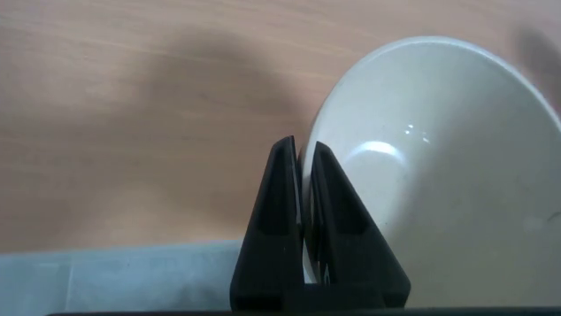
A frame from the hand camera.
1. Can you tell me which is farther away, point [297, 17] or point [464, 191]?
point [297, 17]
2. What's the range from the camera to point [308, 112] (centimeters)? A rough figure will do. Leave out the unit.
25
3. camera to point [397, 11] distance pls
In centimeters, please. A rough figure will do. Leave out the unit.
39
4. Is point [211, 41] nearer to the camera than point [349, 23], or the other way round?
point [211, 41]
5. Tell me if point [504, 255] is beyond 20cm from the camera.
no
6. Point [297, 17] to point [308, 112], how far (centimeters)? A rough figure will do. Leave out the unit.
11
